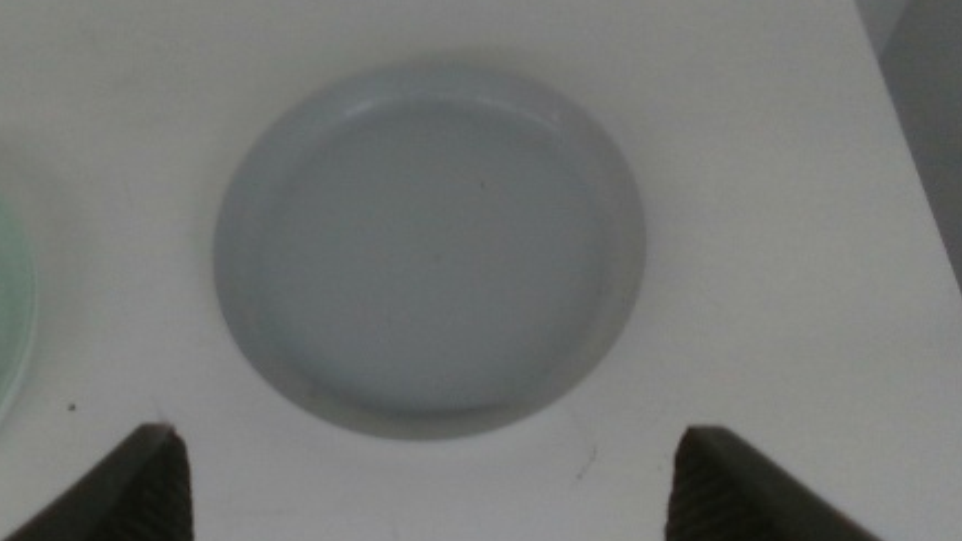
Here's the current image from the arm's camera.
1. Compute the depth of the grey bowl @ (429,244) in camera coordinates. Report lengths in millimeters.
approximately 440 mm
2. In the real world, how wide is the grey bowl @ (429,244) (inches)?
approximately 7.2 in
